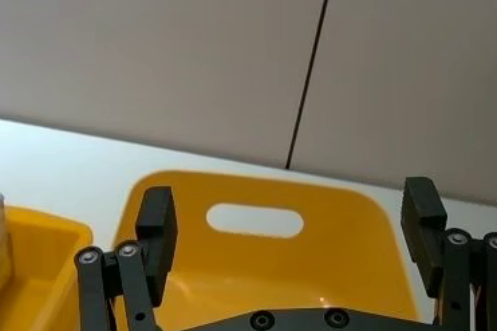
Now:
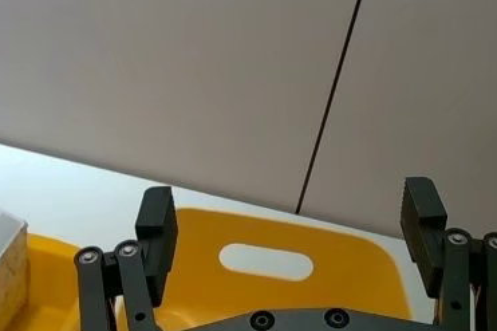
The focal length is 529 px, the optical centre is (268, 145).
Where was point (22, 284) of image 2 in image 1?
[5, 258]
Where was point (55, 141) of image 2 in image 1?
[33, 108]
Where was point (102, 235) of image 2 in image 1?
[87, 203]
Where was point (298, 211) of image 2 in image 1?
[288, 165]
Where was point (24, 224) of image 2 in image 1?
[0, 197]
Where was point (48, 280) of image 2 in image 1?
[33, 252]
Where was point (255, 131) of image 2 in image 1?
[239, 87]
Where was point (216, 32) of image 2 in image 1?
out of view
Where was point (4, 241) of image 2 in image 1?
out of view
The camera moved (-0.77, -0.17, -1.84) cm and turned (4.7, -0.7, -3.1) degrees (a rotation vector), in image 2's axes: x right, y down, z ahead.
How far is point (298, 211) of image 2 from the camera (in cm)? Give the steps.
Same point in image 1: (288, 165)
Lens distortion: small
Without the rotation = (288, 165) rotated by (-4.7, 0.7, 3.1) degrees = (292, 210)
Disparity in x = 292 - 298 = -6 px, too small to triangulate
Depth ≈ 63.1 cm
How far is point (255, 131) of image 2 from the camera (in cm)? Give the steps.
Same point in image 1: (239, 87)
Lens distortion: small
Without the rotation = (239, 87) rotated by (-4.7, 0.7, 3.1) degrees = (248, 129)
Disparity in x = 248 - 255 = -7 px, too small to triangulate
Depth ≈ 58.3 cm
